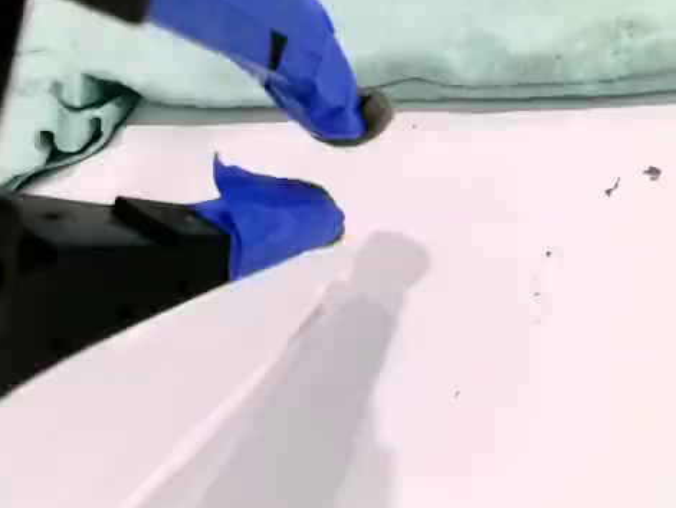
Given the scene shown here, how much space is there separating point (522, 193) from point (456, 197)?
1.5 centimetres

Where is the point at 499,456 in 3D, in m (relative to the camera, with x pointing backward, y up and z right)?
(-0.090, -0.033, 0.026)

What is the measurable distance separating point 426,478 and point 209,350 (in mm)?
62

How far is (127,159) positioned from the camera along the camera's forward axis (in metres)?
0.206

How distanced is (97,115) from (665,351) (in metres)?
0.205

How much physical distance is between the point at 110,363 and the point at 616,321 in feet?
0.392

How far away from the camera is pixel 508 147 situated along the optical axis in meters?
0.125

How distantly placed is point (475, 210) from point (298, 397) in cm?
5.3

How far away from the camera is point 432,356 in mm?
106

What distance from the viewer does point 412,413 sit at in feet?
0.333

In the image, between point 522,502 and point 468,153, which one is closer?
point 522,502

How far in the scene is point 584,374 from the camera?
91mm

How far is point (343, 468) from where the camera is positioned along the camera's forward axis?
4.00 inches

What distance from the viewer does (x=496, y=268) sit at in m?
0.109

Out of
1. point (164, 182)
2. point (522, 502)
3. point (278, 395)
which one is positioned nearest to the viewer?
point (522, 502)

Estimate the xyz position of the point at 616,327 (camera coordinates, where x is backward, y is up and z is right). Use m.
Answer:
(-0.093, -0.012, 0.047)

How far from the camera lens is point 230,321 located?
136mm

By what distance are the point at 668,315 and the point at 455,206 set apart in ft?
0.157

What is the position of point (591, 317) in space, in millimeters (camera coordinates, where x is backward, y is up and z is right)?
(-96, -11, 44)

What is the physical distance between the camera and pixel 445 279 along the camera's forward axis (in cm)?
11.3

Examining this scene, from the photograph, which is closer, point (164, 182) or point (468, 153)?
point (468, 153)

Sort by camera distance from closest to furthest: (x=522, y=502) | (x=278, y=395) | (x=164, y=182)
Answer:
(x=522, y=502), (x=278, y=395), (x=164, y=182)

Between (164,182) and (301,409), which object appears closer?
(301,409)
